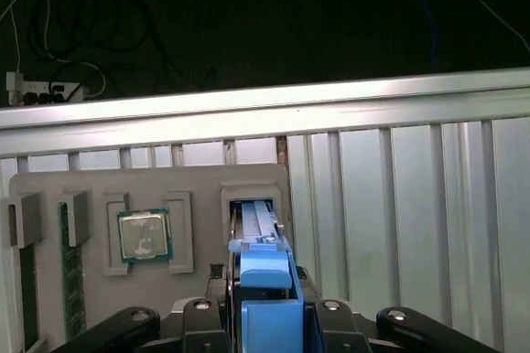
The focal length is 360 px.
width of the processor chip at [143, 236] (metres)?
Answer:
0.036 metres
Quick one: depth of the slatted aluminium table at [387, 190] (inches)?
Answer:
11.0 inches
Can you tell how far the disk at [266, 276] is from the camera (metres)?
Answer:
0.124 metres
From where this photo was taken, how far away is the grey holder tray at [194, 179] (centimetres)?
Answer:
26.8 centimetres
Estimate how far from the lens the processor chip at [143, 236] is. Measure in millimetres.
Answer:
258 millimetres
